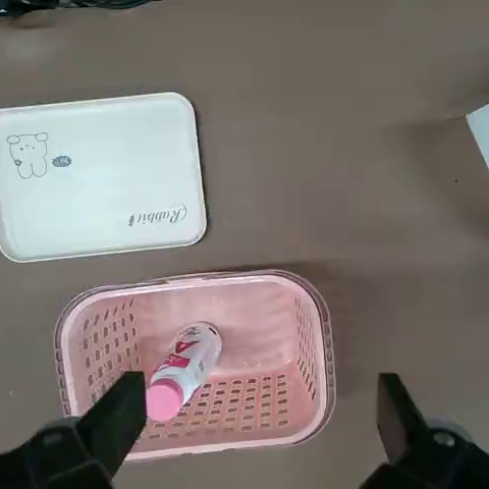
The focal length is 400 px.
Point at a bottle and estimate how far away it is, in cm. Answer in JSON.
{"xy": [182, 372], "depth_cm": 42.9}
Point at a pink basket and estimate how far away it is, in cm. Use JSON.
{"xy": [268, 392], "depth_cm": 54.1}
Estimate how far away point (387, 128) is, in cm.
58.1
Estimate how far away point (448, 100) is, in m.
0.580
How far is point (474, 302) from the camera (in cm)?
60.5
